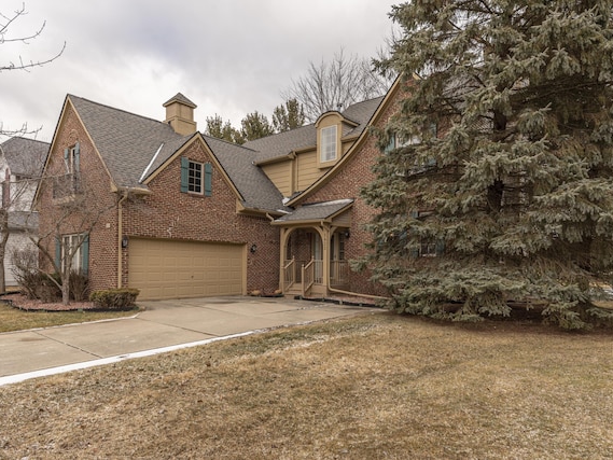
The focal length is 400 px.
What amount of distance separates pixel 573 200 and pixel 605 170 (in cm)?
224

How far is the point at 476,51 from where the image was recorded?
29.7 ft

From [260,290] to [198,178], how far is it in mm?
4581

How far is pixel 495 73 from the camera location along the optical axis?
26.0 ft

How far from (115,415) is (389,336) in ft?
14.9

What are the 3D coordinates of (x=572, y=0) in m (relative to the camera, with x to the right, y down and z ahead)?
(4.88, -4.21, 7.26)

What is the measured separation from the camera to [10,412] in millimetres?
3684

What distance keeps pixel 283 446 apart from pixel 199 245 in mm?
10947

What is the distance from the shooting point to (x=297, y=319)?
29.2 ft

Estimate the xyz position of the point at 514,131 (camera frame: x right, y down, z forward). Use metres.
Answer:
(4.28, -2.02, 8.15)

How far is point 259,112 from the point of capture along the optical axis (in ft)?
101

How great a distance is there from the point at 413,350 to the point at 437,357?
40 centimetres

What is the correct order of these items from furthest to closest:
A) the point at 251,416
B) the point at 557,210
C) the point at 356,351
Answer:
the point at 557,210 > the point at 356,351 > the point at 251,416

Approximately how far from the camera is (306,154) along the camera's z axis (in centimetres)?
1642

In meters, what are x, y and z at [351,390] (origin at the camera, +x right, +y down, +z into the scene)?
(0.49, 1.74, 4.30)

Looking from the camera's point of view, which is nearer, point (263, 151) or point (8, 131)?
point (8, 131)

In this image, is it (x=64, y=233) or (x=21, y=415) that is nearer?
(x=21, y=415)

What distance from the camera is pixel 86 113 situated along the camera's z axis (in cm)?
1326

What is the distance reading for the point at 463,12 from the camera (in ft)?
29.2

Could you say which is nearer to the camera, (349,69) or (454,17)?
(454,17)

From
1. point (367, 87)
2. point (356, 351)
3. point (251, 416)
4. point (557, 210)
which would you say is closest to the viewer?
point (251, 416)

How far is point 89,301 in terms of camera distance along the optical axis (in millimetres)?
11429

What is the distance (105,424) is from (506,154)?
7.14m
